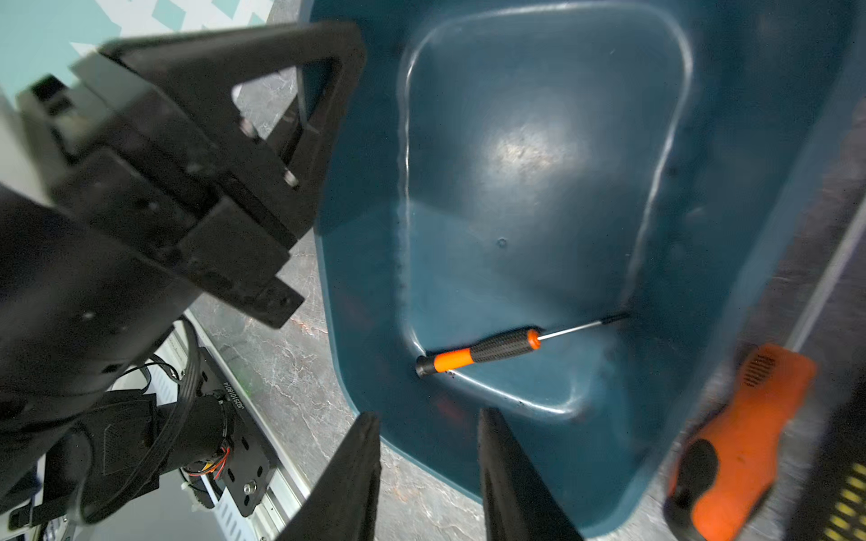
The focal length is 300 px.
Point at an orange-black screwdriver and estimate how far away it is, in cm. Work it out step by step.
Pixel: (483, 348)
Opposite edges: (415, 367), (622, 316)
Size in the image = sqrt((622 - 415)**2 + (367 - 316)**2) = 213 px
True size ~ 13.7 cm
Depth = focal length * true size / size in the image = 300 * 13.7 / 213 = 19.3 cm
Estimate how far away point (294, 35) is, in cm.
11.1
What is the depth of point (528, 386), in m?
0.20
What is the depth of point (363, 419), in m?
0.09
